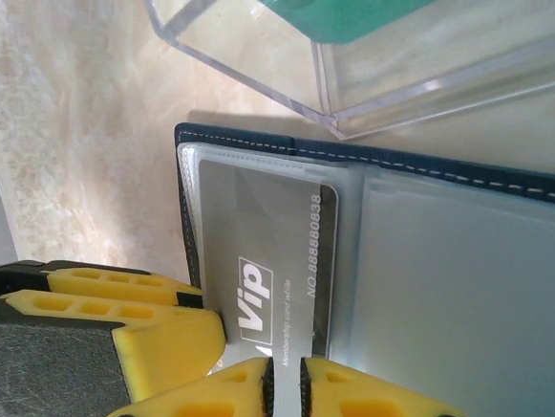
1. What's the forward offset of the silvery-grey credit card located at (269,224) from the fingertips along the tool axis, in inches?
0.9 in
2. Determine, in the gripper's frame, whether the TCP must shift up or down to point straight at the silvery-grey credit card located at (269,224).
up
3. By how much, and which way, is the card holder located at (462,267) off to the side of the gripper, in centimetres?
right 3.4 cm
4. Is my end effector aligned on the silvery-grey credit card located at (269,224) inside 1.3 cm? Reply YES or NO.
NO
